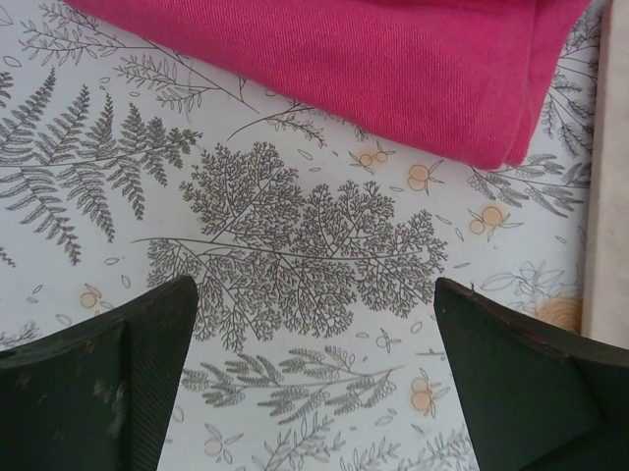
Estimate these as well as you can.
What is the depth value of pixel (160,431) (centimetres)? -> 11.6 cm
i need the depth for pixel (124,78)
Give it in centimetres. -> 20.2 cm
Where along the depth axis is pixel (417,293), counting from the camera (centimetres)? -> 20.5 cm
What's the depth of pixel (593,299) in this frame (centimetres)? -> 21.0 cm
Tell me how far into the scene pixel (241,31) sits, measured from the camera. Give it in centimetres. -> 18.5 cm
Depth estimate for pixel (163,92), please. Give it in centimetres. -> 20.4 cm
Say the depth of pixel (223,423). Give it in centimetres. -> 18.8 cm
